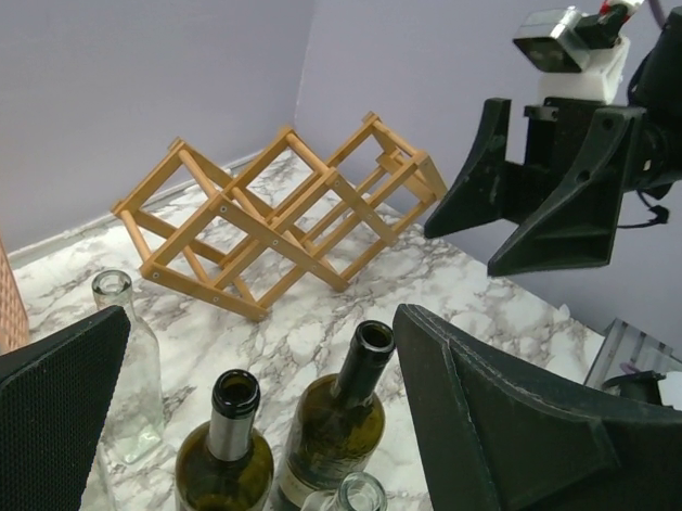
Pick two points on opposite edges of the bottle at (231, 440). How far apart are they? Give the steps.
Physical span: about 5.9 cm
Edges: (184, 440), (265, 440)
Apparent span = 265 - 184 = 81 px
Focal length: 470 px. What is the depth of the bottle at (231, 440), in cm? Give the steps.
Depth = focal length * physical span / apparent span = 470 * 5.9 / 81 = 34.2 cm
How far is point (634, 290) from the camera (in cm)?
76.1
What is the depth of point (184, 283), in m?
0.548
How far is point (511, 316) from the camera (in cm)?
77.6
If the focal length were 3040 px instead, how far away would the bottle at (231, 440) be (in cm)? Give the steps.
Depth = focal length * physical span / apparent span = 3040 * 5.9 / 81 = 221.4 cm
